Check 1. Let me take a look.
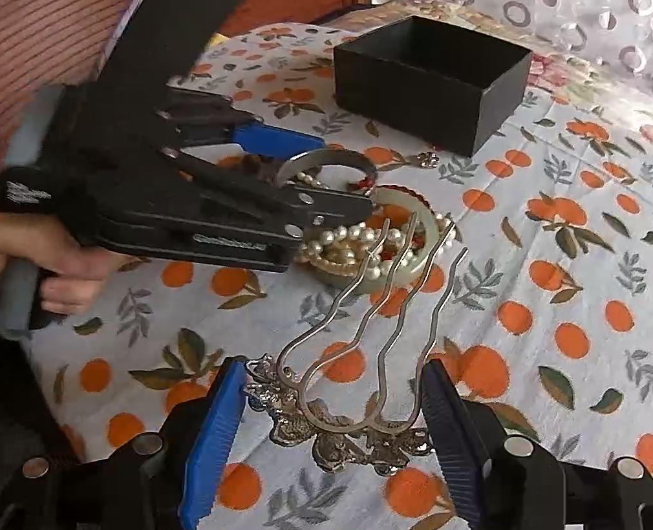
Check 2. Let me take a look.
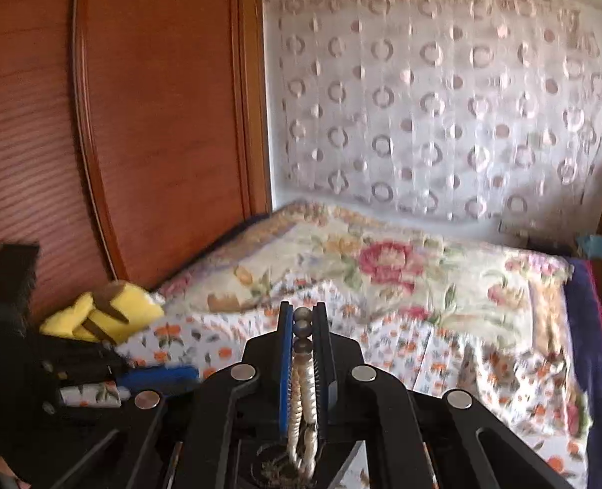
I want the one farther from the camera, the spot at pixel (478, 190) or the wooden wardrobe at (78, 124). the spot at pixel (478, 190)
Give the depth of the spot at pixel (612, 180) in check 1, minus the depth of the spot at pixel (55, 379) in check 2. 114 millimetres
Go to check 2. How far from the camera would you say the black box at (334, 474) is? 218 millimetres
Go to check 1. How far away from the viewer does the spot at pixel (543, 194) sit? 243 millimetres
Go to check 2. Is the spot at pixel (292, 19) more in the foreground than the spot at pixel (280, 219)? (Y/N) N
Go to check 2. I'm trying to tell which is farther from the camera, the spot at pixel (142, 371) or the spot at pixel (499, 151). the spot at pixel (499, 151)
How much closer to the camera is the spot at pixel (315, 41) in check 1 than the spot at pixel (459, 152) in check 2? 1255 millimetres
